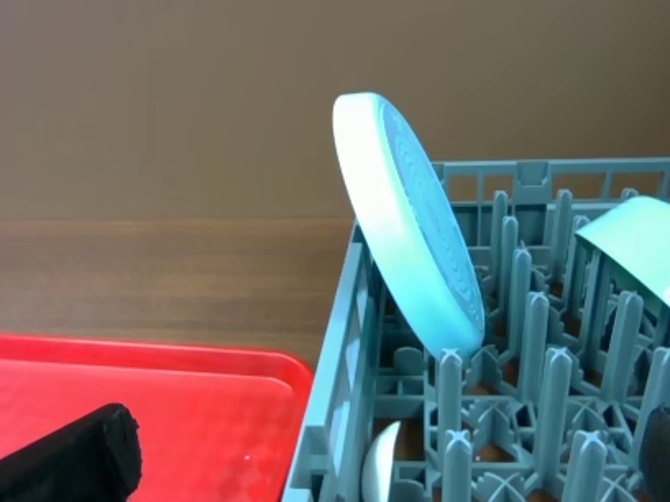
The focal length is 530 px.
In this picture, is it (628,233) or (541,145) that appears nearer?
(628,233)

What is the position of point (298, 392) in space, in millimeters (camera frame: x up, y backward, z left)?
(-98, -376, 24)

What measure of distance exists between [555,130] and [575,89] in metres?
0.046

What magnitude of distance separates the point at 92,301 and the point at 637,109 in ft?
1.886

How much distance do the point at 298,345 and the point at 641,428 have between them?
0.250m

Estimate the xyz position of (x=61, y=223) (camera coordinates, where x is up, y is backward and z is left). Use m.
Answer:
(0.034, -0.691, 0.334)

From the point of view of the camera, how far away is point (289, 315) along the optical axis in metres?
0.465

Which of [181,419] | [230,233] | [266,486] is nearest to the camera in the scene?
[266,486]

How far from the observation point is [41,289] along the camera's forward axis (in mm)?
550

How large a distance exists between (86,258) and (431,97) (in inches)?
16.07

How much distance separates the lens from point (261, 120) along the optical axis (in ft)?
1.978

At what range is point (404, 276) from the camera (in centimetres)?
25.7

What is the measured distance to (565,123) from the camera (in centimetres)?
54.3

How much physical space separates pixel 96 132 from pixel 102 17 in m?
0.130

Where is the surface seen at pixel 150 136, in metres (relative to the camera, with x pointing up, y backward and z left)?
(0.133, -0.638, 0.212)

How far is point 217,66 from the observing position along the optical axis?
0.585 metres

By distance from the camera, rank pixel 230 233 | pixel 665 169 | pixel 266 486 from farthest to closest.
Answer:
1. pixel 230 233
2. pixel 665 169
3. pixel 266 486

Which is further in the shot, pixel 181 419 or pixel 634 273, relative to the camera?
pixel 181 419

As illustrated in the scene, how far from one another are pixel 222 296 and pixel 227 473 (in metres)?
0.206

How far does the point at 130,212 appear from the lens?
68.9 centimetres

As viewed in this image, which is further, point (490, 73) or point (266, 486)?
point (490, 73)

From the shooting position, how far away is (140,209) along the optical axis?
68.4 centimetres

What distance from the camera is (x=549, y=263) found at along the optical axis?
48.9 centimetres
